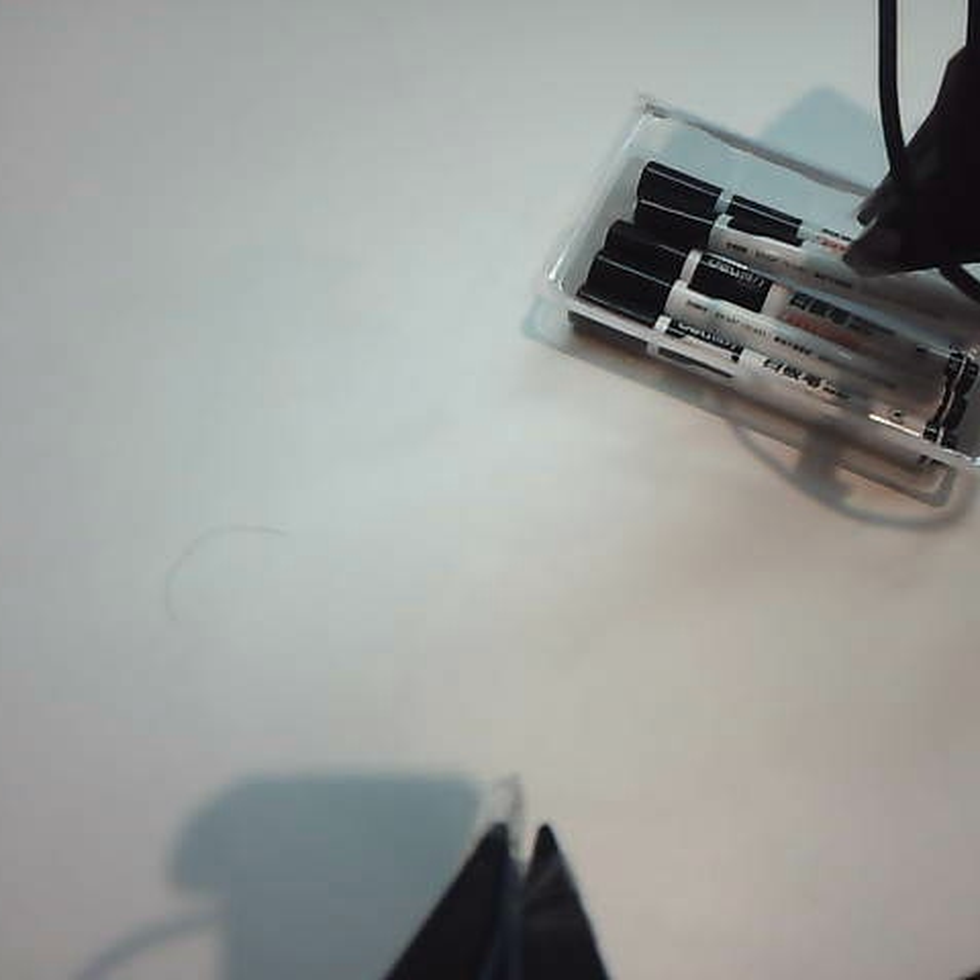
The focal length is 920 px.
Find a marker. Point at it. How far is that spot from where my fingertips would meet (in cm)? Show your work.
Where the fingertips would meet: at (516, 864), depth ≈ 9.5 cm
Marker: at (932, 366), depth ≈ 32.9 cm
Ahead = object depth − fingertip depth = 32.9 − 9.5 = 23.4 cm
Right of the fingertips ≈ 12.4 cm
Down from the fingertips ≈ -8.3 cm
Distance = √(ahead² + right² + down²) = √(23.4² + 12.4² + (-8.3)²) = 27.8 cm
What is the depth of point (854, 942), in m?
0.269
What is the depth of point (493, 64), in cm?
39.5
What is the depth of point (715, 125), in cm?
35.5
